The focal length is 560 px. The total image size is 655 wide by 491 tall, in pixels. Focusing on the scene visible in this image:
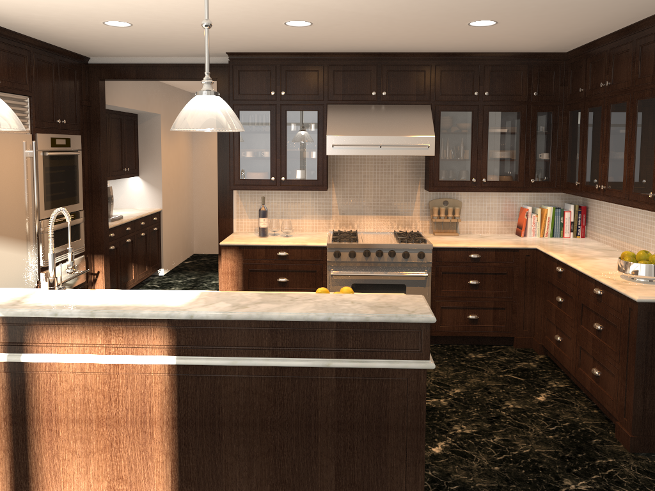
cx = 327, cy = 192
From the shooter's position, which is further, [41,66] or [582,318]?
[41,66]

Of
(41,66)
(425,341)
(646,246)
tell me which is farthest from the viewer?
(41,66)

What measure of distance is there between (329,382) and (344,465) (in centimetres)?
35

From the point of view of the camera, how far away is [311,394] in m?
2.25

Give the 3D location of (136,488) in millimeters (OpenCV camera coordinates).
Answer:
(-779, 1211, 2304)

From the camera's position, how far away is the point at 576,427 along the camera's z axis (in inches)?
139

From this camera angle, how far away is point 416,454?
2.25 meters

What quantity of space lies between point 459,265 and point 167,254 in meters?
4.46

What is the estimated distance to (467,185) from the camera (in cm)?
515

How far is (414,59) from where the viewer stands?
508 cm

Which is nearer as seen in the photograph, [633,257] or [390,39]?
[633,257]

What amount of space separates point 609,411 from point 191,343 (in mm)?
2755

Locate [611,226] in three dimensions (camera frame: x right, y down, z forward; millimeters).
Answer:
(2417, 288, 4801)

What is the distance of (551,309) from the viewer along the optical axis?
14.9 ft

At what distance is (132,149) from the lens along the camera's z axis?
24.1ft

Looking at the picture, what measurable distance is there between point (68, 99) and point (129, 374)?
3.59 metres

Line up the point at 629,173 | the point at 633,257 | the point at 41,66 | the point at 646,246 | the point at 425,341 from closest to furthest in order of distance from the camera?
the point at 425,341, the point at 633,257, the point at 629,173, the point at 646,246, the point at 41,66

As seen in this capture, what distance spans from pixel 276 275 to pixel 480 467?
2.41 metres

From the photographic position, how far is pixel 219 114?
92.3 inches

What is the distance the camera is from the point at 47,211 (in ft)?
15.5

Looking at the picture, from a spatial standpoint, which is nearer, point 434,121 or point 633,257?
point 633,257

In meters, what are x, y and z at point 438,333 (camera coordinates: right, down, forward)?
(0.97, 1.24, 4.96)

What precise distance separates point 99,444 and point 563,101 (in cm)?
451
